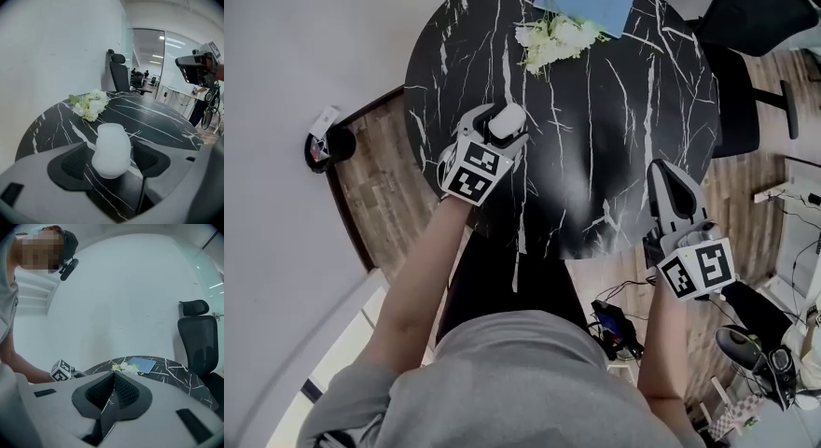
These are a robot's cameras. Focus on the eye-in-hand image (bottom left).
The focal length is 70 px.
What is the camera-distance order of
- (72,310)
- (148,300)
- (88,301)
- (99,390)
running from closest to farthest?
(99,390)
(148,300)
(88,301)
(72,310)

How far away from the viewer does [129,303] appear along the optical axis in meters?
0.579

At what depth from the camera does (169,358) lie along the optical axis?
1.795 feet

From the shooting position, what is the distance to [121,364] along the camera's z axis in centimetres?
37.9

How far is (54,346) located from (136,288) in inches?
58.99

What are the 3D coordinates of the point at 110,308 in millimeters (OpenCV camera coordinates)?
(-21, -279, 633)

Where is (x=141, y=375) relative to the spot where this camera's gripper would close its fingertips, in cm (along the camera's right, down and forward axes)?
(18.4, 19.1, 24.2)

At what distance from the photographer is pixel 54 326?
913 mm

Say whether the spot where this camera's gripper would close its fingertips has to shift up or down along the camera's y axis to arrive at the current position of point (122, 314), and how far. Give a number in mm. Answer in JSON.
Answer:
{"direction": "up", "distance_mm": 263}

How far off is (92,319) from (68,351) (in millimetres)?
625

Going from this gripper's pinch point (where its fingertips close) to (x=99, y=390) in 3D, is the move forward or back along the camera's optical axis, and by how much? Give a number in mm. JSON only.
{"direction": "back", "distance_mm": 38}

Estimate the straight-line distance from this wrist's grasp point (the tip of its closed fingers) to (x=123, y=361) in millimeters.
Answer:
518

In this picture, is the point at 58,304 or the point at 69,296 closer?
the point at 69,296

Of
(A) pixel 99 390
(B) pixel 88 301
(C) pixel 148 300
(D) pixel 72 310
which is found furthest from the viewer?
(D) pixel 72 310

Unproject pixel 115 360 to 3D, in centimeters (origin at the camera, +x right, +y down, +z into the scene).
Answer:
(3.7, 24.7, 64.4)

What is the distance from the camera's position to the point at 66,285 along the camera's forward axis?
0.733m

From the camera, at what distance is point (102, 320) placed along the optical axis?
674 mm

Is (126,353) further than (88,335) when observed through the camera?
No

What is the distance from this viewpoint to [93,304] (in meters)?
0.671

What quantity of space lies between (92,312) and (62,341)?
68.3cm

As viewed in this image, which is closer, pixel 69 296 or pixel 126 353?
pixel 126 353

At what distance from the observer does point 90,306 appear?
26.91 inches

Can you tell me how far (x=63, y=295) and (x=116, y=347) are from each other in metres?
1.068

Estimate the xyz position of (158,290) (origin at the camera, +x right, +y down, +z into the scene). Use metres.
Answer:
(0.445, -0.441, 0.480)

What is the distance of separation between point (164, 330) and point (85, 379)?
715 millimetres

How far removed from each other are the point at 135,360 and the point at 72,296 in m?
1.052

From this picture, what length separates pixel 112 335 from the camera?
26.45 inches
